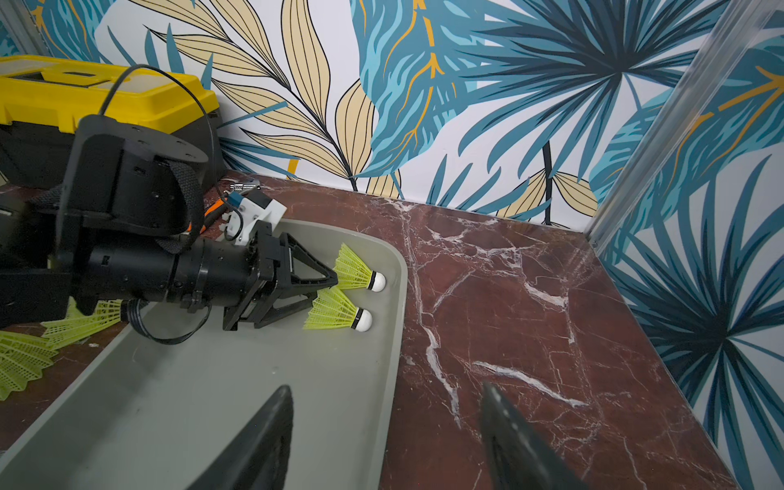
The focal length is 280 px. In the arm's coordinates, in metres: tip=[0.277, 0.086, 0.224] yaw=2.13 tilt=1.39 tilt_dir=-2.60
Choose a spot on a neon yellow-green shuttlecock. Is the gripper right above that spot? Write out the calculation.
Neon yellow-green shuttlecock: at (66, 330)
Spot straight below the gripper: below the image
Offset right in the image ≈ -0.328 m
Offset up in the image ≈ 0.131 m
Image right, in the arm's axes = (cos(yaw), sin(yaw)) = (cos(2.13), sin(2.13)) = (-0.531, 0.848)
Image up, in the arm's axes = (-sin(yaw), cos(yaw)) = (-0.848, -0.531)
Move = offset right * image right + offset up * image up = -0.328 * (-0.531, 0.848) + 0.131 * (-0.848, -0.531) = (0.063, -0.348) m
New position = tip + move = (0.277, 0.086) + (0.063, -0.348) = (0.340, -0.262) m
Distance to move = sqrt(0.063^2 + (-0.348)^2) = 0.354 m
Lined up (within 0.02 m)? 0.354 >= 0.02, so no
